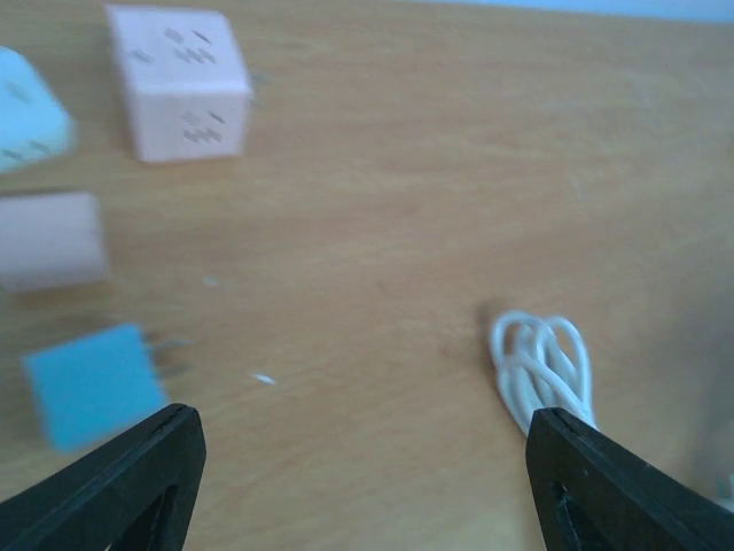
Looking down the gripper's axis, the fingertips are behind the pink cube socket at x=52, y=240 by 0.113 meters.
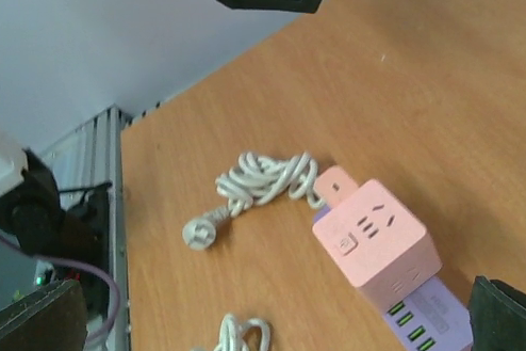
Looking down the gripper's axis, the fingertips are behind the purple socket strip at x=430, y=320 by 0.136 meters.
